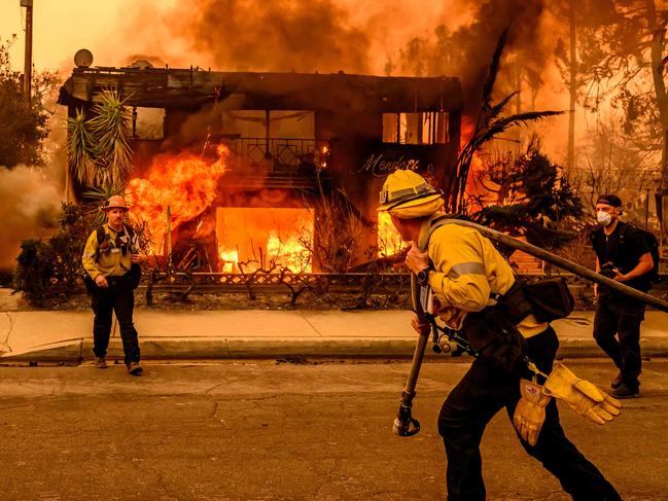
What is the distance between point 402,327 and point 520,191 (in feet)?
18.0

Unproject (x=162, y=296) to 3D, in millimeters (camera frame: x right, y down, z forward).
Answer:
(-2349, 633, 11969)

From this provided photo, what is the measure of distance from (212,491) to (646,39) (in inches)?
1125

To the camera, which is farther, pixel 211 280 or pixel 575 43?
pixel 575 43

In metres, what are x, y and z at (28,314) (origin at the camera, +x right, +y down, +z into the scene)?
(-3.71, 0.77, 10.62)

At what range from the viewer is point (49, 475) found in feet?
15.9

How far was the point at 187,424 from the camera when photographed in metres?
6.09

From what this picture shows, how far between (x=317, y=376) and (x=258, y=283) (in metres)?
4.62

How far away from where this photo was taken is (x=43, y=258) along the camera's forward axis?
11.2 m

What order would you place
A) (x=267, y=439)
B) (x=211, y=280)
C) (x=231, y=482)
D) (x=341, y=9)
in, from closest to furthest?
(x=231, y=482) → (x=267, y=439) → (x=211, y=280) → (x=341, y=9)

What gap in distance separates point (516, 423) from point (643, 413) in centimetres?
328

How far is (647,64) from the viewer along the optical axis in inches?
1153

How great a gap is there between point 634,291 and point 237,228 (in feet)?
58.7

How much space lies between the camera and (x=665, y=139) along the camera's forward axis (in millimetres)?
26859

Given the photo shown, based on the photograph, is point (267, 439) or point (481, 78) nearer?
point (267, 439)

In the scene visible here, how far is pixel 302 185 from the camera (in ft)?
67.8

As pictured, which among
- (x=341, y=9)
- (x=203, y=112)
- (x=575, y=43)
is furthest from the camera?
(x=575, y=43)

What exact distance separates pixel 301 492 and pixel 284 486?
0.44 feet

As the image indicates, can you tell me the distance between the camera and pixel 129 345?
7855 mm

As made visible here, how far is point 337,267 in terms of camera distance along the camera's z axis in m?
12.4

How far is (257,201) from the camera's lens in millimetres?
20875

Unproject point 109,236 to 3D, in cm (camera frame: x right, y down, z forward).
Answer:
(-201, -13, 785)

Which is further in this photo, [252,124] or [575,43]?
[575,43]
